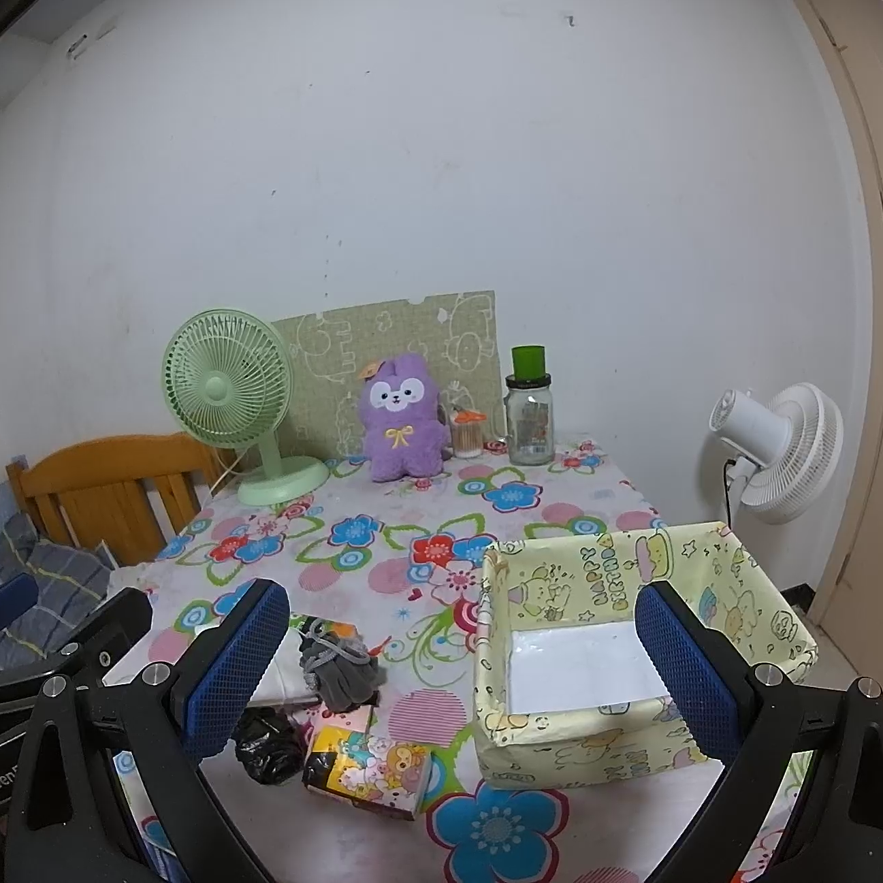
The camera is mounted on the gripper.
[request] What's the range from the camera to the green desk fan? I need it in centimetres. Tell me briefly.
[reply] 51.6 cm, roughly.
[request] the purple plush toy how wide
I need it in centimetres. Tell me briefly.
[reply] Looks like 12.6 cm.
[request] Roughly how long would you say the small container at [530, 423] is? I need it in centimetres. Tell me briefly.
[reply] I make the small container at [530, 423] about 18.9 cm.
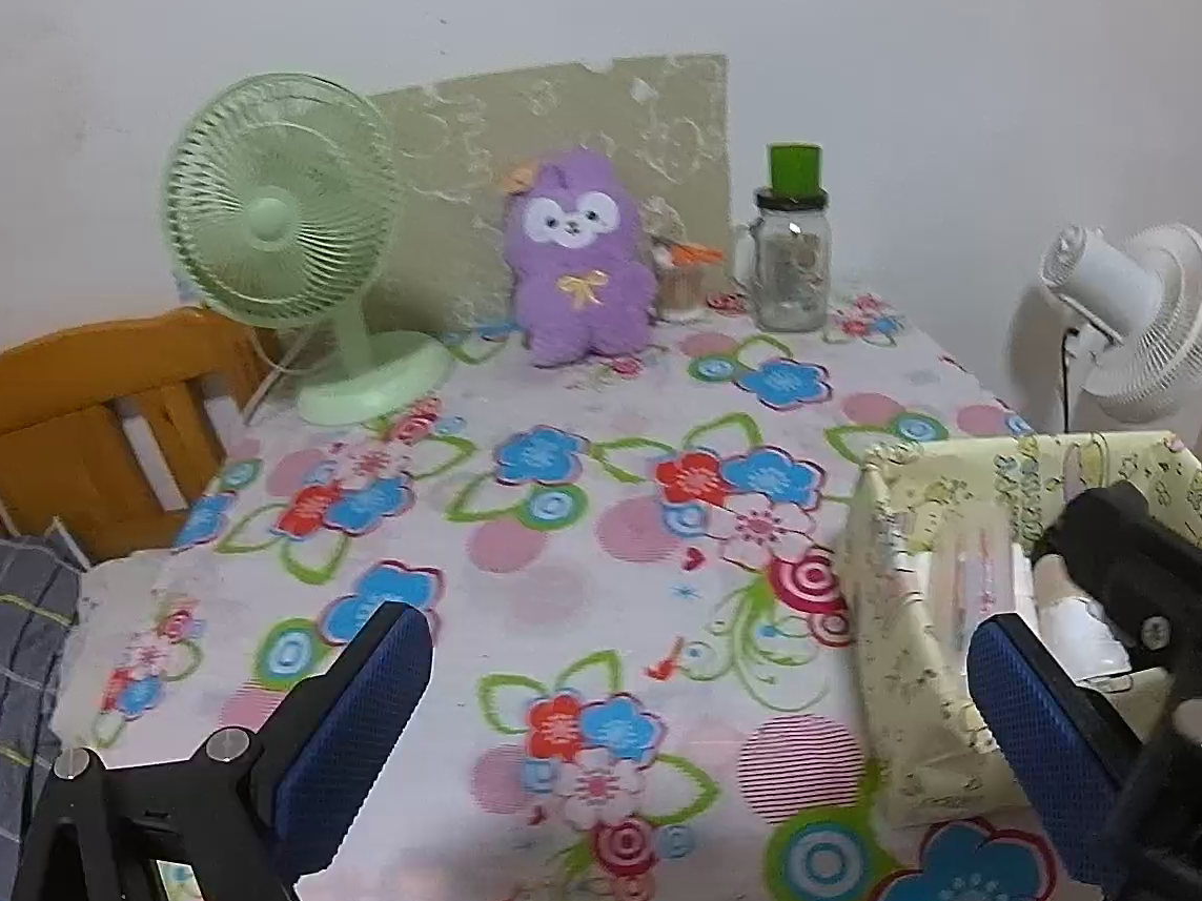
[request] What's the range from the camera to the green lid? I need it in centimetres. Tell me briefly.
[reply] 57.9 cm, roughly.
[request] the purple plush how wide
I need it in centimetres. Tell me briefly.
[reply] Looks like 12.8 cm.
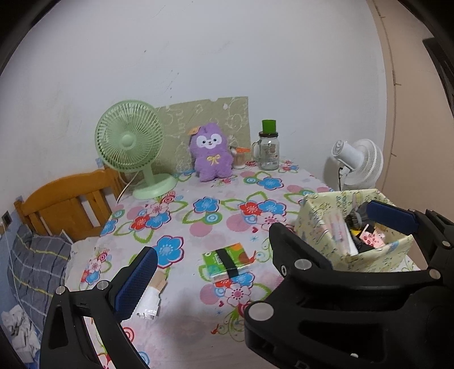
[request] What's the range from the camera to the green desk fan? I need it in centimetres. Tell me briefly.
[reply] 39.2 cm, roughly.
